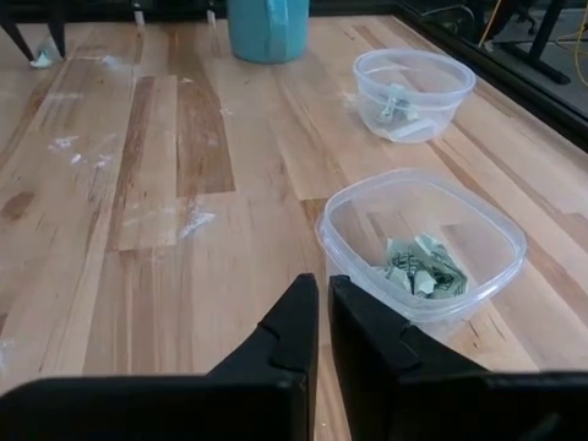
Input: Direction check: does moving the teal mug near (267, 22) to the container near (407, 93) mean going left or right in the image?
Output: Right.
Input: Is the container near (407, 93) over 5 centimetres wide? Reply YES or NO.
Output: YES.
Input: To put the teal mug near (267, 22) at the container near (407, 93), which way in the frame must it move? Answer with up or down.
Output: Down.
